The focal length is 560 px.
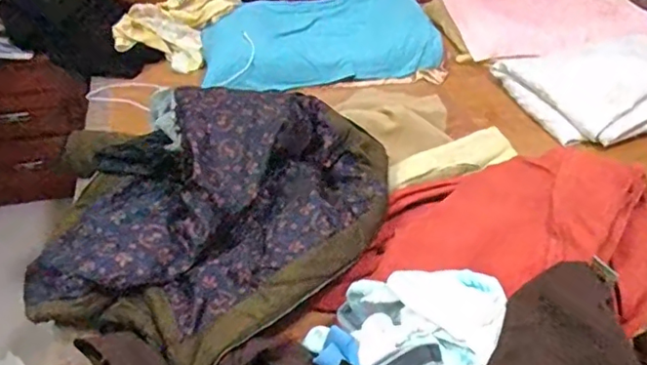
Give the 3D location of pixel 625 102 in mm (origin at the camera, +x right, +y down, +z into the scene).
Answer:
(697, -184, 1268)

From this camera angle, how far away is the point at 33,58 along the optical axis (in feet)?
4.945

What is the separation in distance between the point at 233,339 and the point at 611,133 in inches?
38.30

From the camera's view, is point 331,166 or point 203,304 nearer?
point 203,304

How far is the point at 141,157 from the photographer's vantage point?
1.034m

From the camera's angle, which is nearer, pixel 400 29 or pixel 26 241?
pixel 400 29

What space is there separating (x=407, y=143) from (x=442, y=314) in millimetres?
467

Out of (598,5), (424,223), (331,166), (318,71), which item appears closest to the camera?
(424,223)

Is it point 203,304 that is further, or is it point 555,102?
point 555,102

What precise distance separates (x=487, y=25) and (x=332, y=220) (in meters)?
1.125

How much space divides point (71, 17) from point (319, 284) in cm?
121.0

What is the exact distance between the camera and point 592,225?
803mm

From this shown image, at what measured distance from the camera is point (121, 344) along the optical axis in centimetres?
80.8

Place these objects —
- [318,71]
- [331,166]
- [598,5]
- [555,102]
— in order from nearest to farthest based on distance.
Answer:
1. [331,166]
2. [555,102]
3. [318,71]
4. [598,5]

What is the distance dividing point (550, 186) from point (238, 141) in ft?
1.643

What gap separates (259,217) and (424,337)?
14.03 inches

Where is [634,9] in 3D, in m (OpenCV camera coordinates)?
(0.961, -0.534, 1.681)

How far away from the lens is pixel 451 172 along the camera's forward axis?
1065mm

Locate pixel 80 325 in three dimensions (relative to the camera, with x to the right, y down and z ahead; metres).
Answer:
(-0.345, 0.203, 0.830)

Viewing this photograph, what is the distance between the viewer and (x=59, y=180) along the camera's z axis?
5.646 ft

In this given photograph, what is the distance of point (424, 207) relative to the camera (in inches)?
37.14

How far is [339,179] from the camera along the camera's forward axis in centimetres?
100.9

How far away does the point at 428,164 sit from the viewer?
110.3 cm
